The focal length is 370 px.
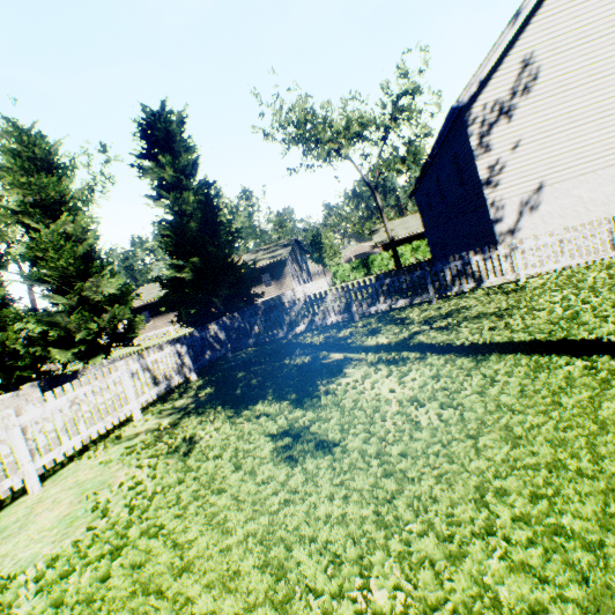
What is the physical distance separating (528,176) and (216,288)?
43.4 ft

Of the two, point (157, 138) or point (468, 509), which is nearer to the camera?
point (468, 509)

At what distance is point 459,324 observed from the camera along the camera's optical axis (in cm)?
843

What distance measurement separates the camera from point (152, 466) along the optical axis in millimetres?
5537

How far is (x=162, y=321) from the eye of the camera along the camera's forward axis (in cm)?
4173

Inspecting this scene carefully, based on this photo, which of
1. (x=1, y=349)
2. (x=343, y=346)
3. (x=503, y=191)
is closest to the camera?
(x=343, y=346)

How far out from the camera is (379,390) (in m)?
6.00

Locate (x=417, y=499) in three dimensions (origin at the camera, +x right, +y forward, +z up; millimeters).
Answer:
(920, 3135, -1600)

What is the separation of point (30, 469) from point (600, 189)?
16.3m

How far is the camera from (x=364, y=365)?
756cm

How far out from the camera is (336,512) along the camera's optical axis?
3.30 m

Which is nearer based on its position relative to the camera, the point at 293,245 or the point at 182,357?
the point at 182,357

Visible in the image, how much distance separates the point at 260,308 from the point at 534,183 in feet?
40.4

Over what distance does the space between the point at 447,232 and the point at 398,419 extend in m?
18.6

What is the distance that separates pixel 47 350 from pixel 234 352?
395 inches

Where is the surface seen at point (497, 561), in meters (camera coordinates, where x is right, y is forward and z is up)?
(1.21, 2.41, -1.62)

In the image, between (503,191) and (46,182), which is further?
(46,182)

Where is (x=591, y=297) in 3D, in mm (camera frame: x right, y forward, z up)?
(5715, 7464, 207)

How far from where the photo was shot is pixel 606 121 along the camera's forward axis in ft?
37.6

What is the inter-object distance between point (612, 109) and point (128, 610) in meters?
16.2

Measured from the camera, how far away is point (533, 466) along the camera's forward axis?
10.2ft

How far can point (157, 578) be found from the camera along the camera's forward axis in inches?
124

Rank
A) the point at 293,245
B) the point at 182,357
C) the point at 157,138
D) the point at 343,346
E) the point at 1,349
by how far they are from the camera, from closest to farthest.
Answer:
1. the point at 343,346
2. the point at 182,357
3. the point at 157,138
4. the point at 1,349
5. the point at 293,245
